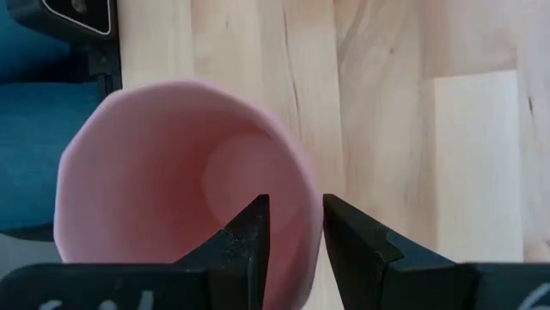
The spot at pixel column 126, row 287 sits 3 cm from the camera.
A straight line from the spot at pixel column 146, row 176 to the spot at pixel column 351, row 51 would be 13 cm long.
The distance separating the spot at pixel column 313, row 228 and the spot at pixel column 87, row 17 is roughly 19 cm.
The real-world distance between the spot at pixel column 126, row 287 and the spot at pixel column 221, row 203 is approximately 12 cm.
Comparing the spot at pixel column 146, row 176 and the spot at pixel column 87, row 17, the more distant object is the spot at pixel column 87, row 17.
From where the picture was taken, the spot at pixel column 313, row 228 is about 8 cm away.
